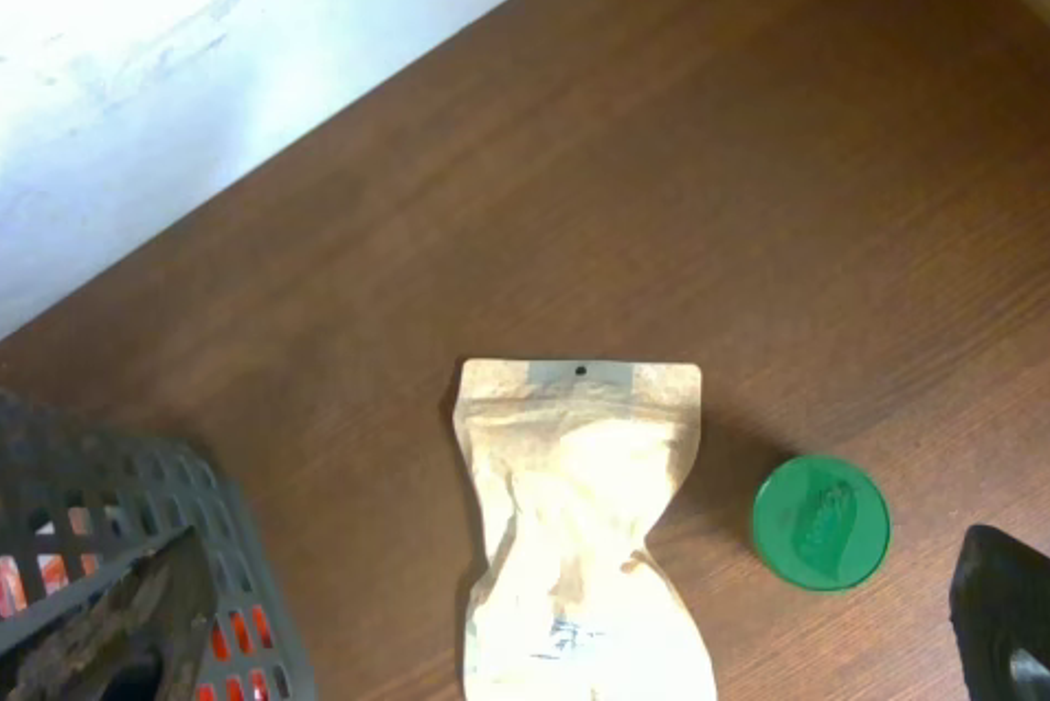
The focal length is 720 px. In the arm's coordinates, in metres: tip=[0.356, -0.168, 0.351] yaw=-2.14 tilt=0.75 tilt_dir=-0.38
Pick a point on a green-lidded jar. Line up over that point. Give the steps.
Green-lidded jar: pixel (822, 526)
Going straight down, the gripper lands at: (693, 534)
Offset right in the image ≈ 0.066 m
Offset up in the image ≈ 0.004 m
Image right, in the arm's axes = (cos(yaw), sin(yaw)) = (cos(-2.14), sin(-2.14)) = (-0.539, -0.842)
Image up, in the arm's axes = (-sin(yaw), cos(yaw)) = (0.842, -0.539)
Move = offset right × image right + offset up × image up = 0.066 × (-0.539, -0.842) + 0.004 × (0.842, -0.539) = (-0.032, -0.058) m
Goal = tip + move = (0.356, -0.168) + (-0.032, -0.058) = (0.324, -0.226) m
Length of the move = √((-0.032)² + (-0.058)²) = 0.066 m
Lined up before the move (within 0.02 m)? 0.066 ≥ 0.02, so no
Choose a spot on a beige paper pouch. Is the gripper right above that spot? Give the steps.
Beige paper pouch: pixel (574, 427)
Going straight down, the gripper lands at: (693, 534)
Offset right in the image ≈ -0.067 m
Offset up in the image ≈ 0.062 m
Image right, in the arm's axes = (cos(yaw), sin(yaw)) = (cos(-2.14), sin(-2.14)) = (-0.539, -0.842)
Image up, in the arm's axes = (-sin(yaw), cos(yaw)) = (0.842, -0.539)
Move = offset right × image right + offset up × image up = -0.067 × (-0.539, -0.842) + 0.062 × (0.842, -0.539) = (0.088, 0.023) m
Goal = tip + move = (0.356, -0.168) + (0.088, 0.023) = (0.444, -0.145) m
Length of the move = √(0.088² + 0.023²) = 0.091 m
Lined up (within 0.02 m)? 0.091 ≥ 0.02, so no
